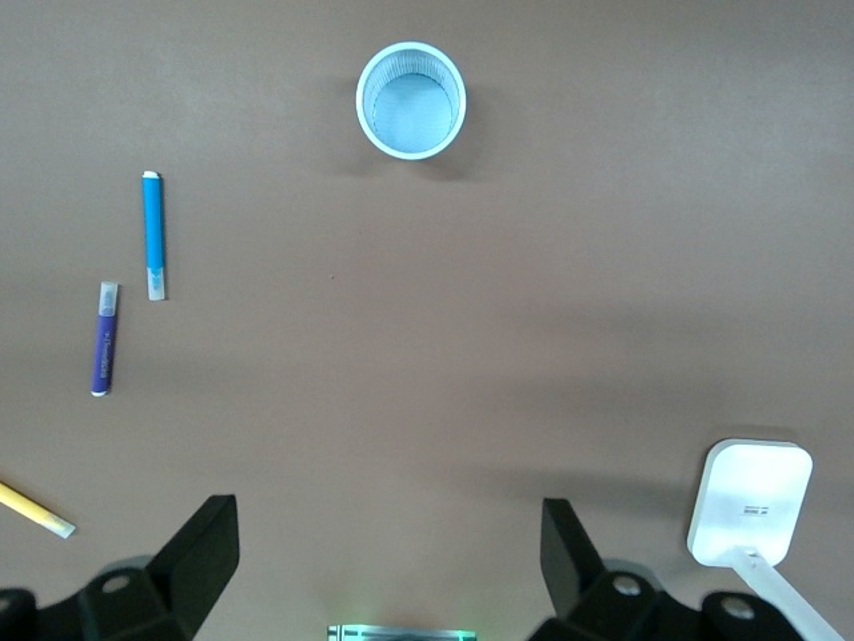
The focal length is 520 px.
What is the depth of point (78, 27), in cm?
48.9
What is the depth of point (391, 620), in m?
0.668
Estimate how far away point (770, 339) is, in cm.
57.3
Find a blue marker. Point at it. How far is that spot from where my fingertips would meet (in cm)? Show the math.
Where the fingertips would meet: at (396, 510), depth ≈ 16.4 cm
Blue marker: at (152, 186), depth ≈ 51.7 cm
Forward = object depth − fingertip depth = 51.7 − 16.4 = 35.3 cm
Right of the fingertips ≈ -26.9 cm
Down from the fingertips ≈ -19.7 cm
Total distance = √(forward² + right² + down²) = √(35.3² + (-26.9)² + (-19.7)²) = 48.6 cm
